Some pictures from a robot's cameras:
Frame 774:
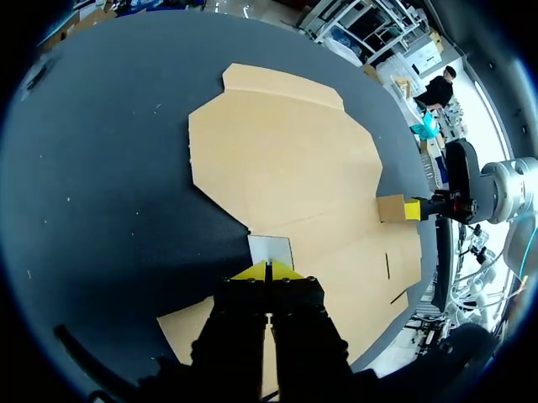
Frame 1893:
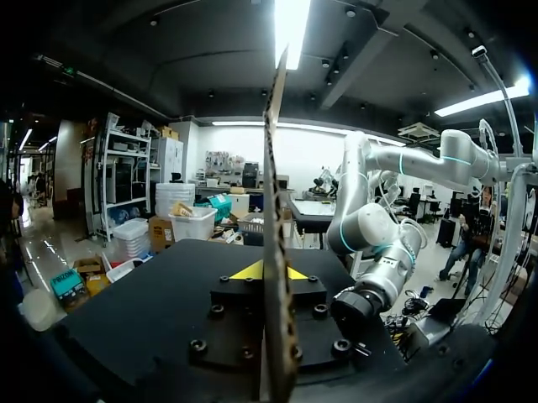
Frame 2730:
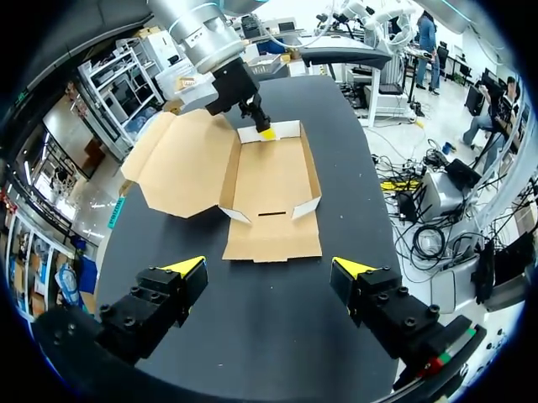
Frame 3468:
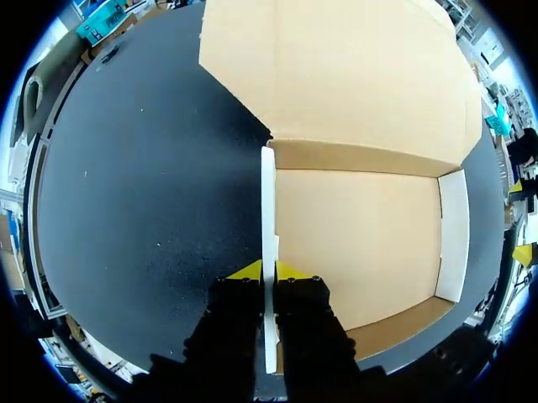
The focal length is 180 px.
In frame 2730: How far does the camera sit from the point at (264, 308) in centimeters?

20.6

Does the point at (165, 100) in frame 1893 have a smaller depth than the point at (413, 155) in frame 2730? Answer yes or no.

No.

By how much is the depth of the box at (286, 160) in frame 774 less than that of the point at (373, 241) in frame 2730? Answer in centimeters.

5.8

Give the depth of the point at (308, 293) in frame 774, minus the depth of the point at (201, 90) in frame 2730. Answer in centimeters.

-99.7

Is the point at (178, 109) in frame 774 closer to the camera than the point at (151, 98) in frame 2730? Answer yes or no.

Yes.

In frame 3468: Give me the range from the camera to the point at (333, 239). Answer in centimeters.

12.0

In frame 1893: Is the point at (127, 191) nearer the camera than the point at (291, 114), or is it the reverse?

point at (127, 191)

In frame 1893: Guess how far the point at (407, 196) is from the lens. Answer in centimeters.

506.7

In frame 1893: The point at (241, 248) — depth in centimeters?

69.0

